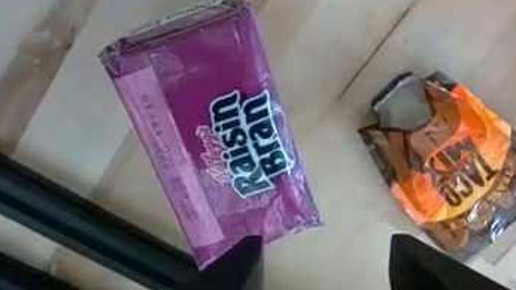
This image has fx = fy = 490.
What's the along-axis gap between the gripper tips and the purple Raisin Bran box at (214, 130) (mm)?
32 mm.

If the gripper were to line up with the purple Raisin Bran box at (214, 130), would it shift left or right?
Left.

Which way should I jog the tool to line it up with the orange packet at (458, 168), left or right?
Right.

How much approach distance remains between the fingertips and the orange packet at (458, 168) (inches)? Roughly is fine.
7 in.

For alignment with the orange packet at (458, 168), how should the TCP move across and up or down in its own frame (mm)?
Right: 85 mm, down: 36 mm.

